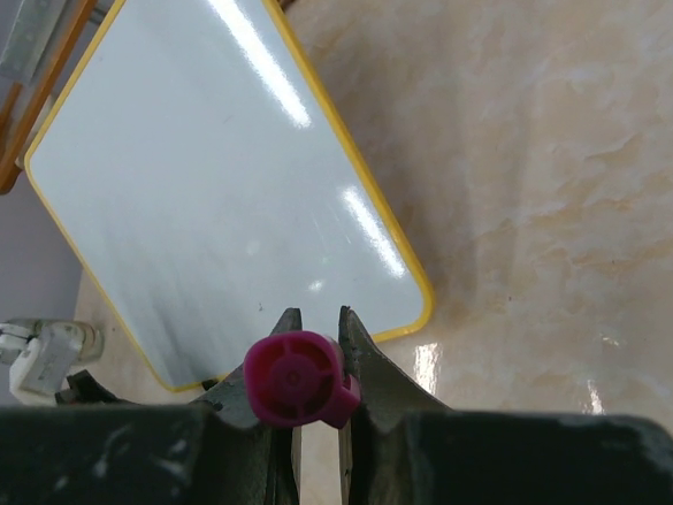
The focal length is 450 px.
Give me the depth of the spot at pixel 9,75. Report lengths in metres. 0.585 m
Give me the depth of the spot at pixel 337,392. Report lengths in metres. 0.071 m
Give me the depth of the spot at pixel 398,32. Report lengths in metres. 0.372 m
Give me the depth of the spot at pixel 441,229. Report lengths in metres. 0.311 m
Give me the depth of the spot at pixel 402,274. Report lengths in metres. 0.263 m
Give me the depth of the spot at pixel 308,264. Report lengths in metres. 0.297 m
